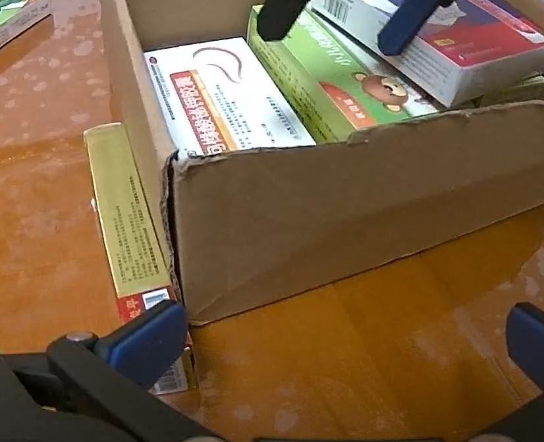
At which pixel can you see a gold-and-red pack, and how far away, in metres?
(133, 232), 0.220 metres

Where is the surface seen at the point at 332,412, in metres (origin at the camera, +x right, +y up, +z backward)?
(0.025, -0.086, -0.211)

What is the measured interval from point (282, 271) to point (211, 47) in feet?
0.682

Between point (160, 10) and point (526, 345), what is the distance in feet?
1.064

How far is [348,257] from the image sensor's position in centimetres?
23.8

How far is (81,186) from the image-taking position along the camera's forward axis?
0.293m

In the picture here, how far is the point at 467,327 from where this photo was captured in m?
0.244

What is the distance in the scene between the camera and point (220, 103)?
1.021 ft

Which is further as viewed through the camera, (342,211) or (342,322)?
(342,322)

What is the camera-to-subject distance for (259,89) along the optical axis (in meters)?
0.324

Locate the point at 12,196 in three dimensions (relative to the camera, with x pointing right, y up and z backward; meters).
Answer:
(-0.163, 0.013, -0.281)

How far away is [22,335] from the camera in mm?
227

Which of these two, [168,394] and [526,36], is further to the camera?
[526,36]

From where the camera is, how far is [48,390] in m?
0.091

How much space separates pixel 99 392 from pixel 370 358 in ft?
0.567

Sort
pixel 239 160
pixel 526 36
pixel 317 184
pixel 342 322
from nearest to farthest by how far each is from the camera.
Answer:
pixel 239 160
pixel 317 184
pixel 342 322
pixel 526 36

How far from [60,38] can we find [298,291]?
316 millimetres

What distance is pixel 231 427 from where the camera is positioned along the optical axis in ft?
0.668

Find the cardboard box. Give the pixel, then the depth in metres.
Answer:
(367,205), 0.206 metres
